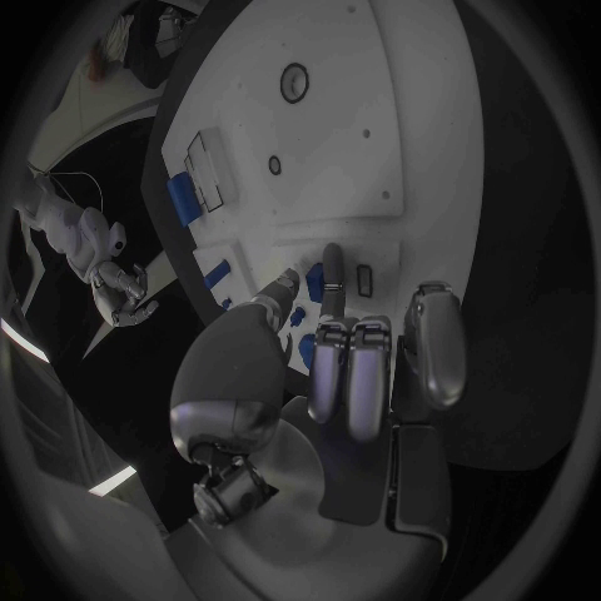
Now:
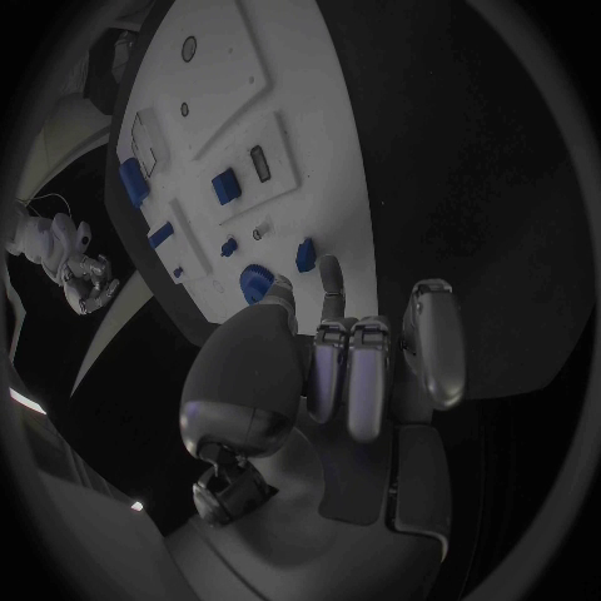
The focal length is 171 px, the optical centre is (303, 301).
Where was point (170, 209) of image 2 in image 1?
[231, 251]
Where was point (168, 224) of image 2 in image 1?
[225, 263]
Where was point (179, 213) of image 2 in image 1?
[241, 258]
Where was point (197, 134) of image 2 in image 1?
[288, 205]
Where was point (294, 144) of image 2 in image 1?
[403, 278]
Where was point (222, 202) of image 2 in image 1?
[313, 300]
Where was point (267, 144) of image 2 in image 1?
[378, 271]
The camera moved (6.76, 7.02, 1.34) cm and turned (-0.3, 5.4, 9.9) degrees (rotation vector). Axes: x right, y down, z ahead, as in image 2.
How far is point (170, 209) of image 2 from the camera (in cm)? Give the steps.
In image 1: (231, 251)
Lens distortion: too large to triangulate
Depth ≈ 18.2 cm
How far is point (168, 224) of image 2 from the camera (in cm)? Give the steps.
In image 1: (225, 263)
Lens distortion: too large to triangulate
Depth ≈ 19.6 cm
